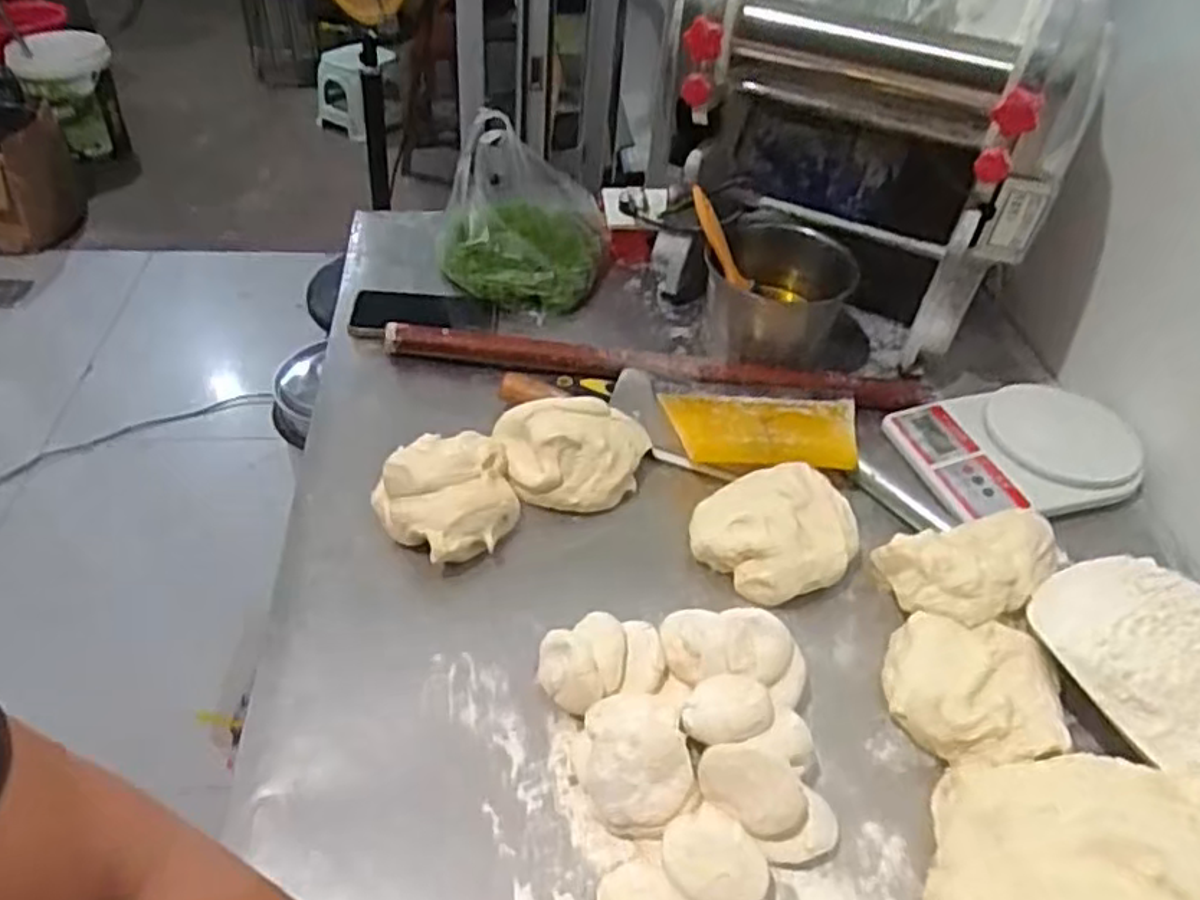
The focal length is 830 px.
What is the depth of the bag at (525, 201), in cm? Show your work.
Endpoints: (501, 112), (501, 310)
Physical size ≈ 22.7 cm
Apparent size = 310 - 112 = 198 px
Distance from the camera = focal length × physical size / apparent size = 830 × 22.7 / 198 = 95.2 cm
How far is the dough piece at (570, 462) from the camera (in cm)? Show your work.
Endpoints: (492, 437), (647, 437)
Physical size ≈ 14.2 cm
Apparent size = 647 - 492 = 155 px
Distance from the camera = focal length × physical size / apparent size = 830 × 14.2 / 155 = 76.0 cm
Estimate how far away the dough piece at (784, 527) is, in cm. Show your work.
Endpoints: (688, 535), (859, 535)
Physical size ≈ 14.5 cm
Apparent size = 859 - 688 = 171 px
Distance from the camera = focal length × physical size / apparent size = 830 × 14.5 / 171 = 70.4 cm
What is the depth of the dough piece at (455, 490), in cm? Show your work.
Endpoints: (370, 501), (521, 502)
Physical size ≈ 13.2 cm
Apparent size = √((521 - 370)² + (502 - 501)²) = 151 px
Distance from the camera = focal length × physical size / apparent size = 830 × 13.2 / 151 = 72.6 cm
